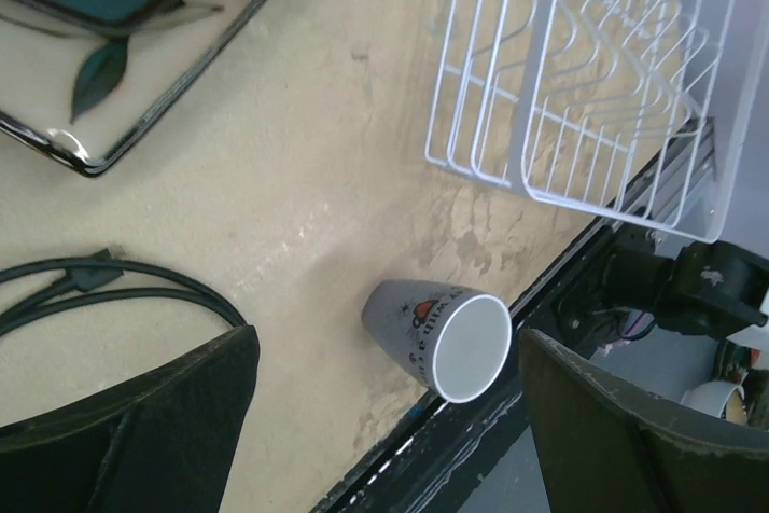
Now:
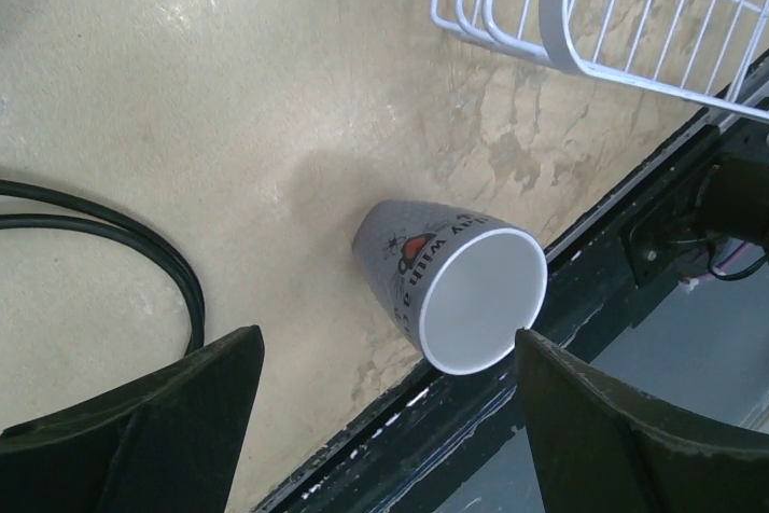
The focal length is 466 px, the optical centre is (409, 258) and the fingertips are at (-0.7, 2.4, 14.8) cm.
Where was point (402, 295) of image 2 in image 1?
[417, 342]
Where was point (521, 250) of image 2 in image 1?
[495, 311]
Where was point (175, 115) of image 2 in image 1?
[252, 219]
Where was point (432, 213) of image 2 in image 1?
[430, 286]
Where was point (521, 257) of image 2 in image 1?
[495, 316]
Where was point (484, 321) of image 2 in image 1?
[472, 362]
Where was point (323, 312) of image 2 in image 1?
[337, 369]
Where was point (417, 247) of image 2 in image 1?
[426, 309]
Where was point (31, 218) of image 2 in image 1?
[148, 290]
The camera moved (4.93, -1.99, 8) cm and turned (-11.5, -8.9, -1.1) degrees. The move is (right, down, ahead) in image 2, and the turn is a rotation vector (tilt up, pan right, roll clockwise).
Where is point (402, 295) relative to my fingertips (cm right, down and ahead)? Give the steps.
In image 1: (417, 342)
Lens distortion: small
With the camera's turn undone = (417, 342) rotated by (11.5, 8.9, 1.1) degrees = (489, 249)
Shift in x = 489 - 402 = 87 px
Pixels from centre = 489 - 409 = 80 px
Depth = (focal length * move right - pixels from centre * move ahead) / shift = (466 * 4.93 - 80 * 8) / 87 = (2297.38 - 640) / 87 = 1657.38 / 87 = 19.1 cm
Right of the camera = (x - centre x) * depth / focal length = (402 - 409) * 19.1 / 466 = -0.3 cm
Down from the camera = (y - centre y) * depth / focal length = (295 - 258) * 19.1 / 466 = 1.5 cm
From the fingertips = (right, down, depth) - fingertips = (-0.3, 1.5, 19.1) - (-0.7, 2.4, 14.8) = (0.4, -0.9, 4.3) cm
If I closed now, would that point be between the fingertips? no
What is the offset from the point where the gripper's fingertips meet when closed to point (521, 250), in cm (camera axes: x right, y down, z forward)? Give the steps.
In image 1: (495, 311)
Lens distortion: small
With the camera's turn undone = (495, 311) rotated by (11.5, 8.9, 1.1) degrees = (572, 220)
Shift in x = 572 - 521 = 51 px
Pixels from centre = 572 - 409 = 163 px
Depth = (focal length * move right - pixels from centre * move ahead) / shift = (466 * 4.93 - 163 * 8) / 51 = (2297.38 - 1304) / 51 = 993.38 / 51 = 19.5 cm
Right of the camera = (x - centre x) * depth / focal length = (521 - 409) * 19.5 / 466 = 4.7 cm
Down from the camera = (y - centre y) * depth / focal length = (250 - 258) * 19.5 / 466 = -0.3 cm
From the fingertips = (right, down, depth) - fingertips = (4.7, -0.3, 19.5) - (-0.7, 2.4, 14.8) = (5.4, -2.7, 4.7) cm
If I closed now, would that point be between the fingertips? no
